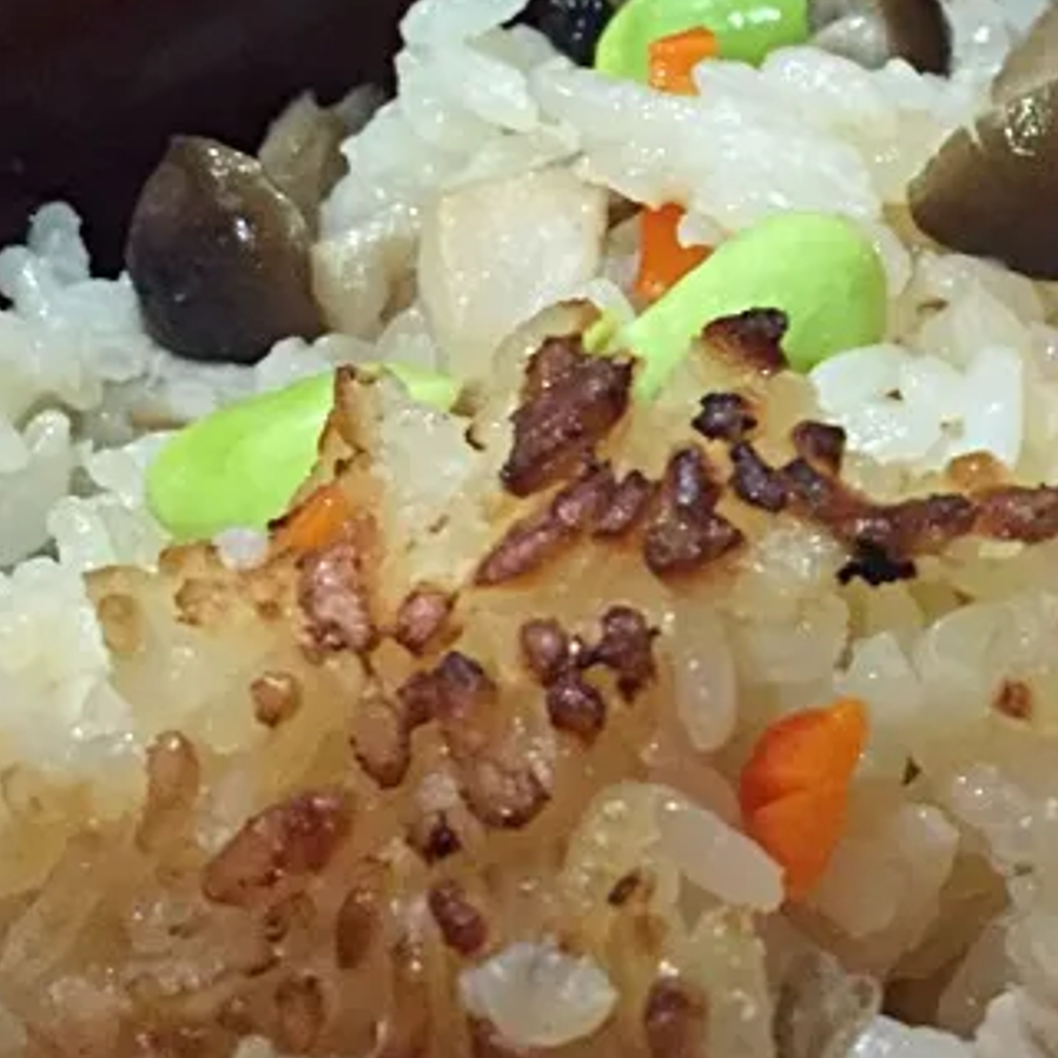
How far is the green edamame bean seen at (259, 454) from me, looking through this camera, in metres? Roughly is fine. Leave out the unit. 0.22
